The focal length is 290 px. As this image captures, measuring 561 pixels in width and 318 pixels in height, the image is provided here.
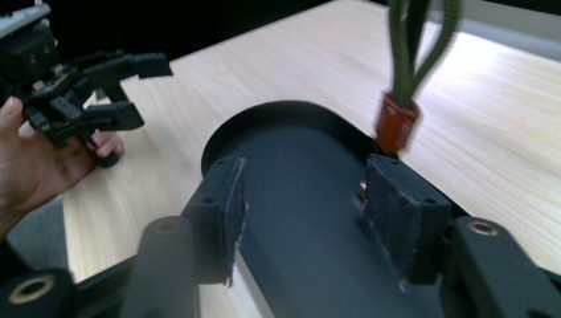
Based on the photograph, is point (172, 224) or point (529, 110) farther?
point (529, 110)

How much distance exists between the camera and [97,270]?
9.55 inches

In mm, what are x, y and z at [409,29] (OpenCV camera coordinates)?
(75, -75, 166)

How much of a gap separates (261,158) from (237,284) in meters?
0.133

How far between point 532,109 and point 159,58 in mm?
402

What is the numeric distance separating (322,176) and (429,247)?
21.6cm

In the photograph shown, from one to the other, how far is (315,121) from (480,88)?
8.43 inches

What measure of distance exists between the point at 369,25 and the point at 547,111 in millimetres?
294

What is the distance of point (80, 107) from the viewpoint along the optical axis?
9.76 inches

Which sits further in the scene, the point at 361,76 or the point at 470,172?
the point at 361,76

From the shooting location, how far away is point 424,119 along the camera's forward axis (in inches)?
12.83

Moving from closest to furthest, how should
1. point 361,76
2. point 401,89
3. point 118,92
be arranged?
1. point 401,89
2. point 118,92
3. point 361,76

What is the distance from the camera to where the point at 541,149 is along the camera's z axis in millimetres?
279

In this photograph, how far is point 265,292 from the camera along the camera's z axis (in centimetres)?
21.1

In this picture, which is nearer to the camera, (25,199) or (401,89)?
(401,89)

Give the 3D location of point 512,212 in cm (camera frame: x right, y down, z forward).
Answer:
(19.4, 4.5, 23.8)

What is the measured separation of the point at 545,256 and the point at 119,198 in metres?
0.374

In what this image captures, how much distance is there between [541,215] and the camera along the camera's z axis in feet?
0.769

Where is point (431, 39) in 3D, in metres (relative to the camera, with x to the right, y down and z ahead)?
(0.238, -0.187, 0.447)

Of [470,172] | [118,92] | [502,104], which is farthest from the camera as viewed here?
[502,104]

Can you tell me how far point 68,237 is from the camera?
269 mm

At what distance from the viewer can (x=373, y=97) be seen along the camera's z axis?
363 mm

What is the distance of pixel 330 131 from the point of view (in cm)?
31.8

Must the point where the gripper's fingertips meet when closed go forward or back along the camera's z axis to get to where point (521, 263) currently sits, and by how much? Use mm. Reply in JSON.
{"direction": "back", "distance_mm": 60}

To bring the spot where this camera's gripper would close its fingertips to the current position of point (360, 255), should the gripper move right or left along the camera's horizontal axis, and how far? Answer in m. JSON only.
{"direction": "right", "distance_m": 0.055}

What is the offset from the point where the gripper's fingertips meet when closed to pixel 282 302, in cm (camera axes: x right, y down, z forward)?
(-0.7, 9.8, 9.6)

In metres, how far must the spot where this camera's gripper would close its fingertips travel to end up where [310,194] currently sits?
0.162
